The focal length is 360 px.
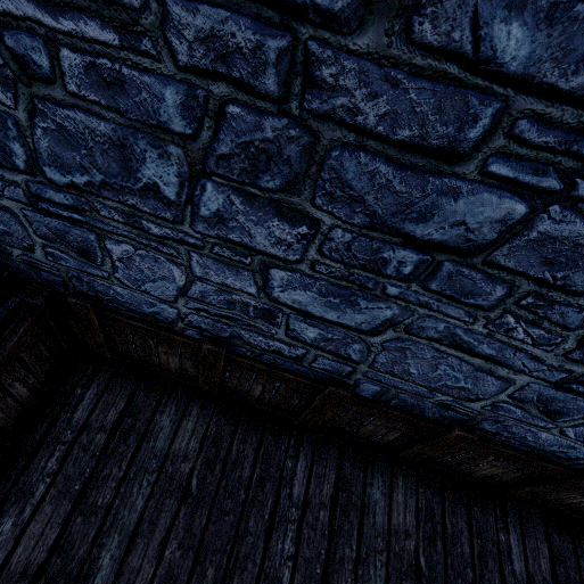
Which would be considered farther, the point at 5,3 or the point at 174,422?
the point at 174,422

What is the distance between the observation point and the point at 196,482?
10.2 ft

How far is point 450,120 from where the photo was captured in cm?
111

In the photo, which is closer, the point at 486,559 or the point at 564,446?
the point at 564,446

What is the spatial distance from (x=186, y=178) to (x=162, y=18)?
58 centimetres

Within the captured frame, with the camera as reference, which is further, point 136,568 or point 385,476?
point 385,476

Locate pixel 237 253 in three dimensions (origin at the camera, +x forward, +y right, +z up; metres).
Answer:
(1.82, -0.28, 0.20)

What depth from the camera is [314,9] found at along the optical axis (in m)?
0.95

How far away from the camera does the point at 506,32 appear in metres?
0.91

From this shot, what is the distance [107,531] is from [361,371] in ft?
7.43

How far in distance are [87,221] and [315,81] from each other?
4.76 feet

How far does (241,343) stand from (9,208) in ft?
5.32

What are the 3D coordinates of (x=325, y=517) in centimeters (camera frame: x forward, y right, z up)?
(321, 27, -189)

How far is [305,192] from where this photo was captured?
143 cm

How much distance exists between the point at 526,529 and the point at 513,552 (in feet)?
0.86

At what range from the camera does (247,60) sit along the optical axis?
1.08 m

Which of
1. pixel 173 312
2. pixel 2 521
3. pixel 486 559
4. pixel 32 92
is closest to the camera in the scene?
pixel 32 92

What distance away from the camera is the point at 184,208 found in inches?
65.1

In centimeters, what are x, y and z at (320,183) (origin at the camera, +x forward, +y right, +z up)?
(139, 11, 42)

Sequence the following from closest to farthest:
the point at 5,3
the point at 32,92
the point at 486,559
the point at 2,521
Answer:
the point at 5,3, the point at 32,92, the point at 2,521, the point at 486,559

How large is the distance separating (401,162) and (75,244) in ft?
6.13

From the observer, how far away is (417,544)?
329cm

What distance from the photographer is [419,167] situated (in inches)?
49.3
